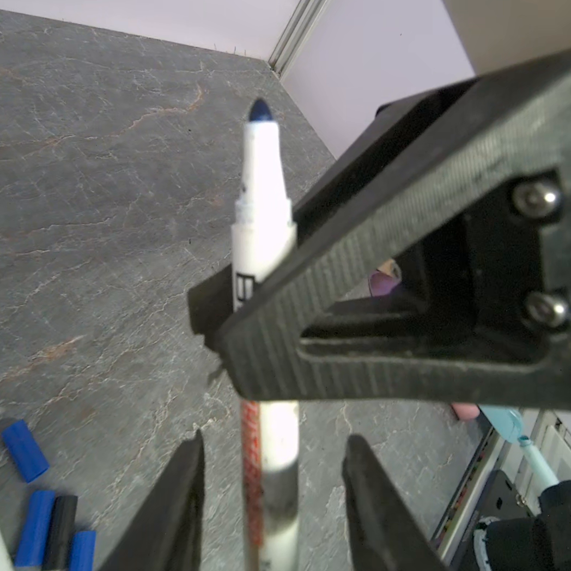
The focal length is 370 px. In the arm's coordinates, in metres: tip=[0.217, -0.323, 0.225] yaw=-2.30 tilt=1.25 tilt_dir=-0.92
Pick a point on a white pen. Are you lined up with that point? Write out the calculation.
White pen: pixel (264, 226)
Where the gripper would land if it went straight down: (262, 464)
Offset right in the picture ≈ -0.025 m
Offset up in the picture ≈ 0.027 m
Picture right, in the arm's axes = (cos(yaw), sin(yaw)) = (cos(-2.30), sin(-2.30)) = (-0.666, -0.746)
Picture up, in the arm's axes = (-sin(yaw), cos(yaw)) = (0.746, -0.666)
Move = offset right * picture right + offset up * picture up = -0.025 * (-0.666, -0.746) + 0.027 * (0.746, -0.666) = (0.037, 0.001) m
Goal = tip + move = (0.217, -0.323) + (0.037, 0.001) = (0.254, -0.322) m
Distance to move = sqrt(0.037^2 + 0.001^2) = 0.037 m
Lined up (within 0.02 m)? 0.037 >= 0.02, so no
